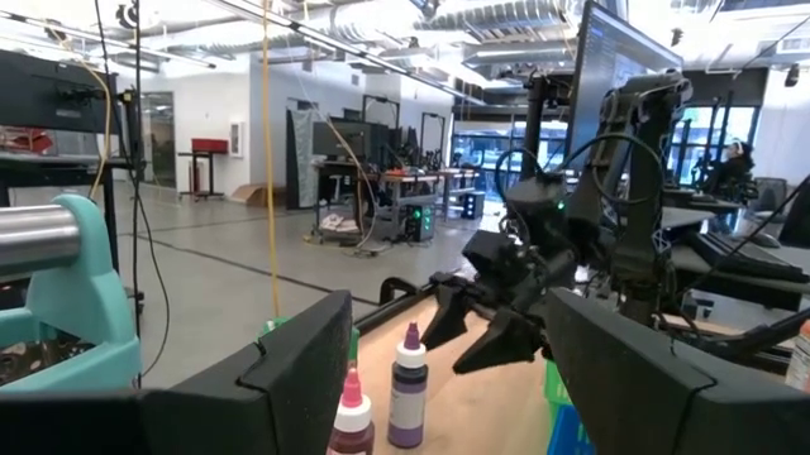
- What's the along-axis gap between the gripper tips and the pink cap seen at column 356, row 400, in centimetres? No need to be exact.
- approx. 13 centimetres
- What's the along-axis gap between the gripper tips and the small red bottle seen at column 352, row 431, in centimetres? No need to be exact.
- approx. 12 centimetres
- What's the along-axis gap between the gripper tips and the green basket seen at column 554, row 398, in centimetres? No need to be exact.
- approx. 21 centimetres
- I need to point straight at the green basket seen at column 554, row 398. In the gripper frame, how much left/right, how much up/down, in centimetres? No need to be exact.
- right: 13 centimetres and down: 22 centimetres
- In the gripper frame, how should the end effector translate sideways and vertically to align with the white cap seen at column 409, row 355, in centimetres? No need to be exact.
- left: 1 centimetre and down: 18 centimetres
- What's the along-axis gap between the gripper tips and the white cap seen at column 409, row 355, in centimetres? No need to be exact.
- approx. 21 centimetres
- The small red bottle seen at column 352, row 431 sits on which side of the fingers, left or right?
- left
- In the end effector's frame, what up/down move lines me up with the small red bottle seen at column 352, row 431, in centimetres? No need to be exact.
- down: 17 centimetres
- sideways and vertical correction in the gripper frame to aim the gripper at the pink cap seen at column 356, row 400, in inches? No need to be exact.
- left: 2 inches and down: 6 inches
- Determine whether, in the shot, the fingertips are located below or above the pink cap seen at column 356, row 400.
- above
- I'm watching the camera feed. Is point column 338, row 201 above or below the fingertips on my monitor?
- above
